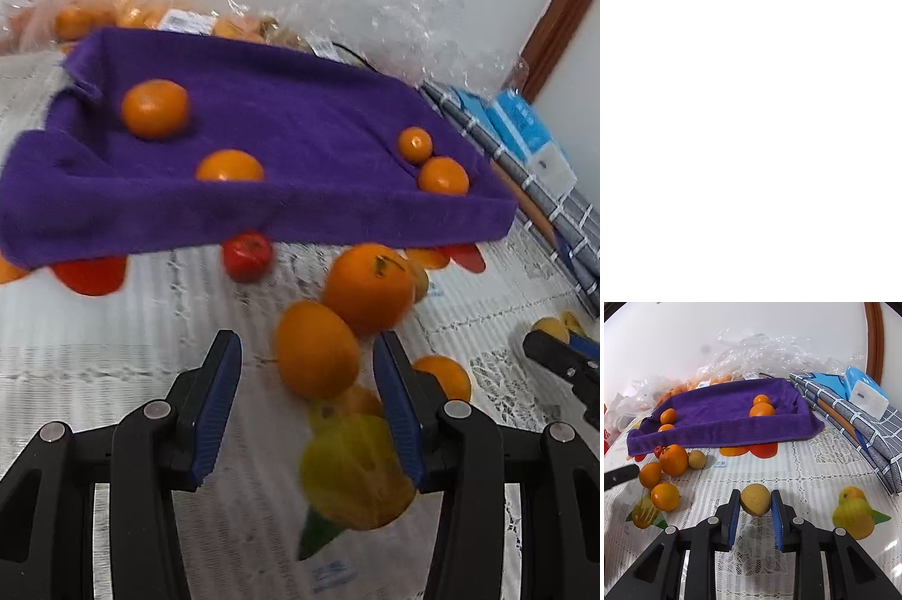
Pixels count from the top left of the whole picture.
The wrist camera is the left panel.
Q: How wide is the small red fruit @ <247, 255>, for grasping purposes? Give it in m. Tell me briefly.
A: Roughly 0.023 m.
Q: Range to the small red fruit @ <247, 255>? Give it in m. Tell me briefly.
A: Approximately 0.156 m.
